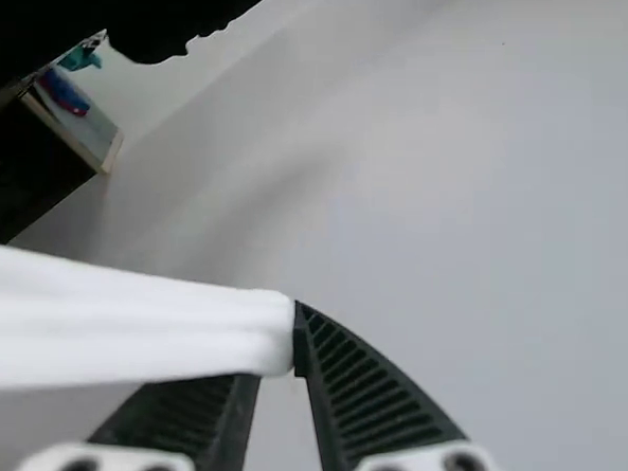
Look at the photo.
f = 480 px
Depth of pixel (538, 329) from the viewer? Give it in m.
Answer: It's 0.382 m away.
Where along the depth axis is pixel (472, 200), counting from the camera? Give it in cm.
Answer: Its depth is about 47.1 cm.
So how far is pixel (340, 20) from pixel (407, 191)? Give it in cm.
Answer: That's roughly 35.9 cm.
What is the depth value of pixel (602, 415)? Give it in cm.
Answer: The depth is 33.5 cm.
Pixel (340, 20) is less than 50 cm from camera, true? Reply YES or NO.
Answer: NO
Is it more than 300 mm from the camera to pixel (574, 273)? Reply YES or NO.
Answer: YES
